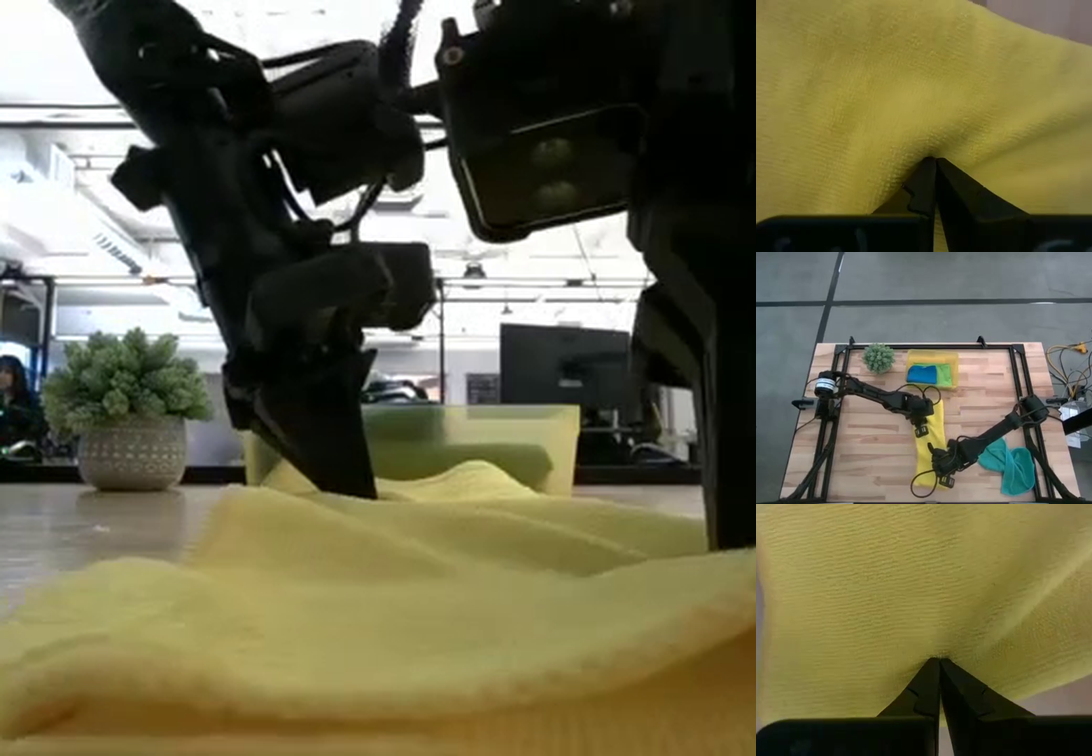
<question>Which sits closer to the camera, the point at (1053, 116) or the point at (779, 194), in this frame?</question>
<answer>The point at (779, 194) sits closer.</answer>
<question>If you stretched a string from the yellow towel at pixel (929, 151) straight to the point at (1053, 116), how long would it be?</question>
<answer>Roughly 62 mm.</answer>
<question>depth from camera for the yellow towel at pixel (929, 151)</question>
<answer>It's about 101 mm away.</answer>
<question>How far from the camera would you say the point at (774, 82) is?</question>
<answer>I'd estimate 90 mm.</answer>
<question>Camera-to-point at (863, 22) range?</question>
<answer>Close to 96 mm.</answer>
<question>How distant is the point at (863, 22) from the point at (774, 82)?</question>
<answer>~45 mm</answer>
